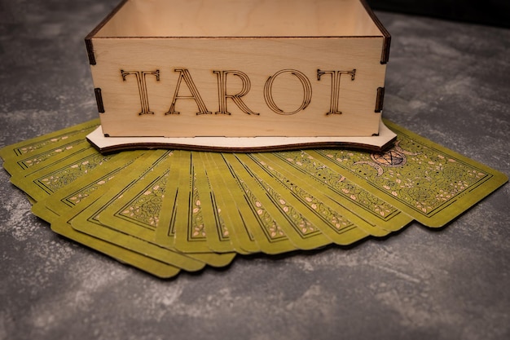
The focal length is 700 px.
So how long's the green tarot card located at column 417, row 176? 113 millimetres
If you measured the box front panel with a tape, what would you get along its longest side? 176 millimetres
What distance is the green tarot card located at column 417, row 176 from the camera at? 423 millimetres
